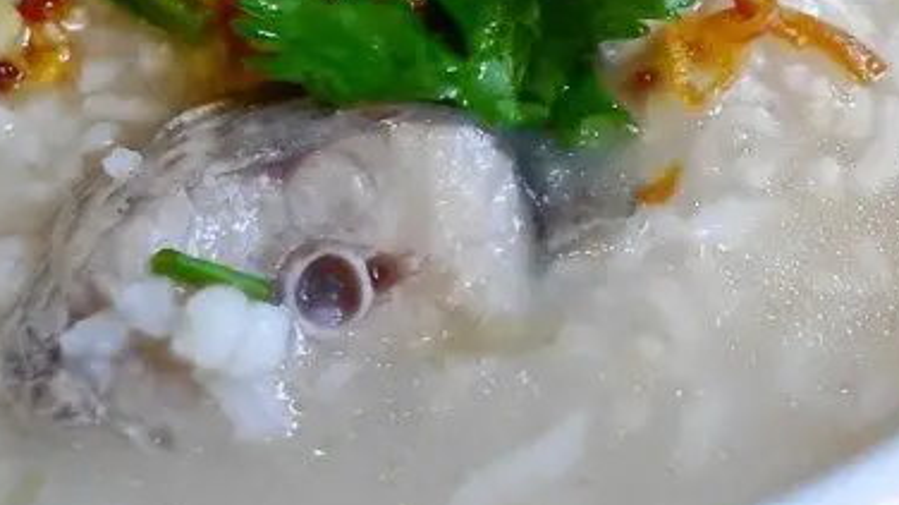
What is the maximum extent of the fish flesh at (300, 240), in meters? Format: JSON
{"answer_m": 0.079}
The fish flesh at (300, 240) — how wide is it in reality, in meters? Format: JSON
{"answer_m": 0.036}
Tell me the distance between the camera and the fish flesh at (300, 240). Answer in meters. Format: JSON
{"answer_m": 0.283}
